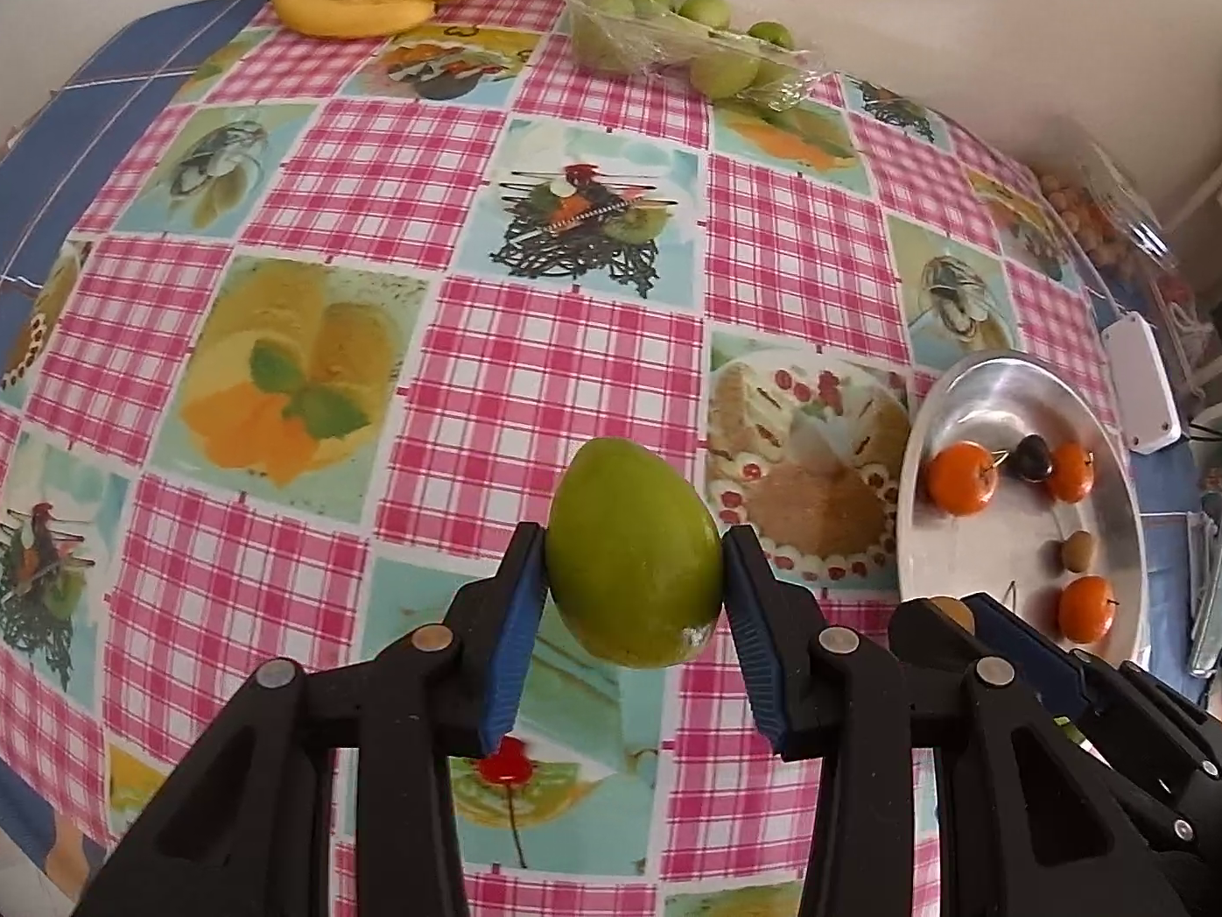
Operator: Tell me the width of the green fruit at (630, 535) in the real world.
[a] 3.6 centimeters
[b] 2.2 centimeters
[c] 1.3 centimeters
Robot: a
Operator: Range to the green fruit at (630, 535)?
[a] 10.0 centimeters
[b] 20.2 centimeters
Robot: a
